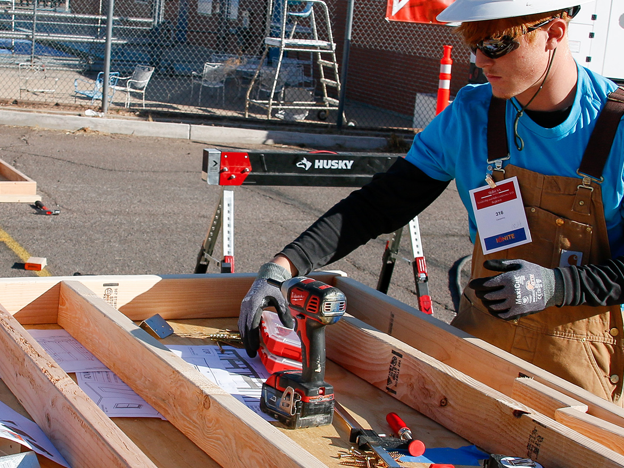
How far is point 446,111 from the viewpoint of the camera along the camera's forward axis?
125 inches

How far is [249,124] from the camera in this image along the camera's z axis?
15699 mm

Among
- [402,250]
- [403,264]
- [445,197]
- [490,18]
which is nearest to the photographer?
[490,18]

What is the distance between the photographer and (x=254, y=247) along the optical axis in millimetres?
8706

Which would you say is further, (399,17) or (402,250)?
(399,17)

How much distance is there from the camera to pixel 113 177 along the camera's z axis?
11.1m

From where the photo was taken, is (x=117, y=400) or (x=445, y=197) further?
(x=445, y=197)

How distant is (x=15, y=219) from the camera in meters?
8.70

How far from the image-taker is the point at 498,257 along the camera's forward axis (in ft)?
9.88

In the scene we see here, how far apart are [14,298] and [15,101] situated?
12.9 m

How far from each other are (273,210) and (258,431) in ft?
26.8

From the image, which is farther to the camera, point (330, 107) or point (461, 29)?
point (330, 107)

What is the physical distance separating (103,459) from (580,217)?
1477 millimetres

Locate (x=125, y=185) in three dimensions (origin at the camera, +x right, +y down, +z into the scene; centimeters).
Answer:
(-197, -51, 1074)

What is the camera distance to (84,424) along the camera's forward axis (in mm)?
2170

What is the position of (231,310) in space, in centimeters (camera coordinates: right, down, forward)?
(-28, 26, 349)

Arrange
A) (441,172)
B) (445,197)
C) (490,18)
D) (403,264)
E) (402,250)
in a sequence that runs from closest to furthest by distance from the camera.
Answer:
1. (490,18)
2. (441,172)
3. (402,250)
4. (403,264)
5. (445,197)

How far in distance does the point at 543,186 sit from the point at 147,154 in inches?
412

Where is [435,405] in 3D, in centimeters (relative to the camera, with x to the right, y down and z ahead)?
(33, 46, 277)

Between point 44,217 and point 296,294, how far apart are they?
21.6 feet

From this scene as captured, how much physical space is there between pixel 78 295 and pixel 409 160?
1.11m

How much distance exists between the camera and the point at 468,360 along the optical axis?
2.93 m

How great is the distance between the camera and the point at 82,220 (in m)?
8.89
